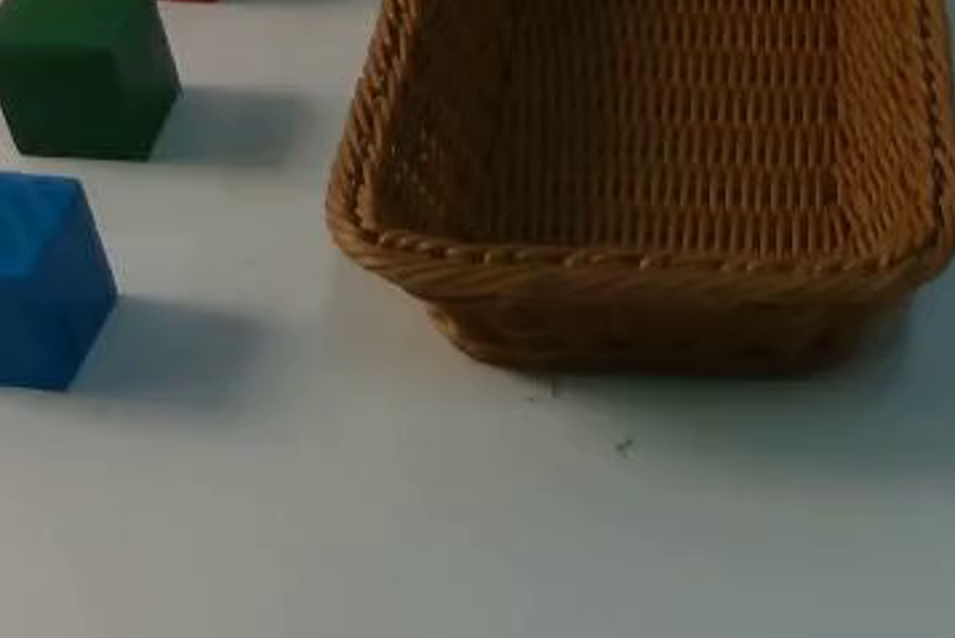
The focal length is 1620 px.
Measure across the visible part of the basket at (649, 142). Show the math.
Physical size ≈ 19.4 cm
Edges: (356, 97), (950, 97)
Apparent size = 950 - 356 = 594 px
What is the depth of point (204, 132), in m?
0.628
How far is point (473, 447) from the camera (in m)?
0.522
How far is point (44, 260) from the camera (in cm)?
51.1
